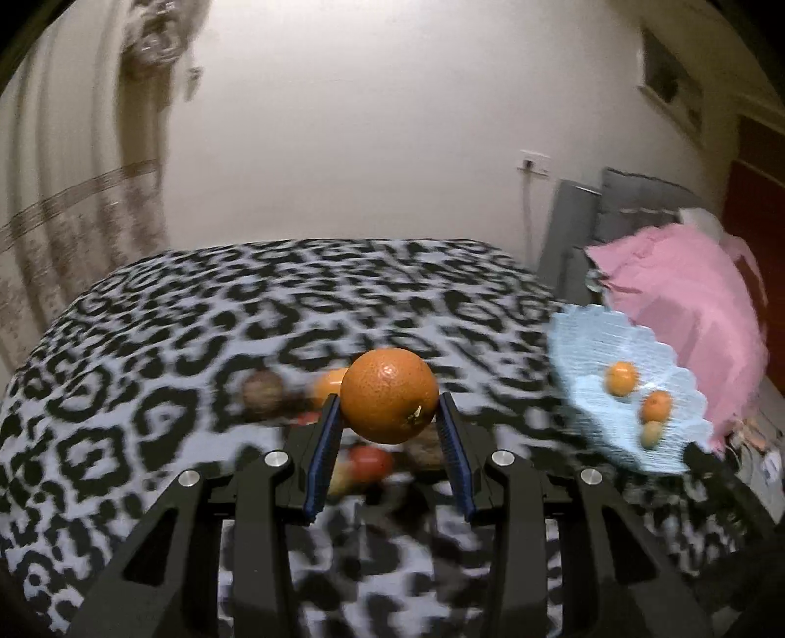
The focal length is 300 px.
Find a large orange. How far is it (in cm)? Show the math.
Pixel: (388, 388)
Endpoints: (340, 396), (437, 396)
Span in the image = 437 - 340 = 97 px
Actual span ~ 3.7 cm
Depth = focal length * actual span / span in the image = 300 * 3.7 / 97 = 11.4 cm
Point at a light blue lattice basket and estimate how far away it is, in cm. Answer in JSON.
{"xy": [592, 337], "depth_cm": 28.7}
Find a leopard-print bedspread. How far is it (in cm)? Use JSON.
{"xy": [249, 304], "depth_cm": 31.3}
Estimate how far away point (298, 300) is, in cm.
32.9
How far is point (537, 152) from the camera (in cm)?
105.0
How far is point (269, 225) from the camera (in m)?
1.053
